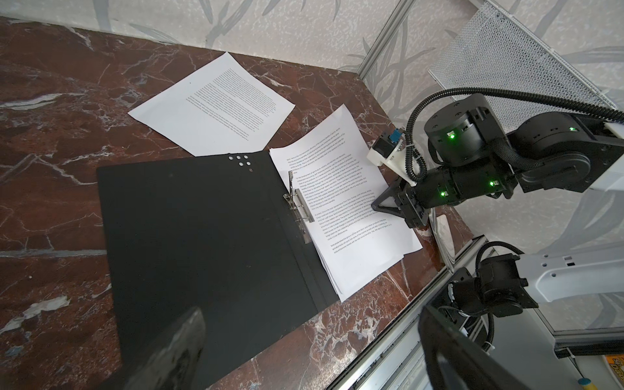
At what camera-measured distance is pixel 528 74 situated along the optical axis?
1.806 feet

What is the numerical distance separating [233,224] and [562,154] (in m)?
0.422

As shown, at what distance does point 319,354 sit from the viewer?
0.322m

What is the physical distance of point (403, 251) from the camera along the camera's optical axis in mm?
500

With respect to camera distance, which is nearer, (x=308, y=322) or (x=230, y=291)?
(x=230, y=291)

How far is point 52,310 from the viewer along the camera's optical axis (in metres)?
0.229

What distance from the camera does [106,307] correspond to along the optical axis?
24.7 centimetres

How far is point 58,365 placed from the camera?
0.214m

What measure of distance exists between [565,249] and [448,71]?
0.559m

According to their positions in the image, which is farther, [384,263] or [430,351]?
[384,263]

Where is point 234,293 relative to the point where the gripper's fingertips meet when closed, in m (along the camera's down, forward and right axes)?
(0.081, 0.217, -0.108)

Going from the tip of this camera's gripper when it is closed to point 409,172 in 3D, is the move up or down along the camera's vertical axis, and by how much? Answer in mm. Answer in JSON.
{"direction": "up", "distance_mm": 83}

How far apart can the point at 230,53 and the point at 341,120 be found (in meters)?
0.371

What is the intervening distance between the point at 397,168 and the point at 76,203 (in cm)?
45.2

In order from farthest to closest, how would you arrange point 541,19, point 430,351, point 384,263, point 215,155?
point 541,19, point 384,263, point 215,155, point 430,351

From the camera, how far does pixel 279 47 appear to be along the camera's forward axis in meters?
0.676

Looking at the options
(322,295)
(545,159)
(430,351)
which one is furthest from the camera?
(322,295)

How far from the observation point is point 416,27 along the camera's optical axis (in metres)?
0.747

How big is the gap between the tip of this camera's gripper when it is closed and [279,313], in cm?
26.1

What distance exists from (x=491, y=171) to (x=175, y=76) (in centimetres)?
58.2

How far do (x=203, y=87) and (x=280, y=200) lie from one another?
29.3cm

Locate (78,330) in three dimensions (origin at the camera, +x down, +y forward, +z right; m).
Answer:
(0.134, 0.230, -0.246)

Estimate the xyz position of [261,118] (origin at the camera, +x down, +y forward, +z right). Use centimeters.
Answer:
(-16.5, 51.0, -11.6)

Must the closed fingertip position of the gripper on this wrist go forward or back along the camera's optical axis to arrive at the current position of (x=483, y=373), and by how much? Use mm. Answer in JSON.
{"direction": "back", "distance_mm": 34}

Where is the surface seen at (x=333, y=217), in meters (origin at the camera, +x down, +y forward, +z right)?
(0.045, 0.457, 0.047)

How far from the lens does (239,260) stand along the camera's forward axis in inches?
13.20

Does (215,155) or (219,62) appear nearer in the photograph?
(215,155)
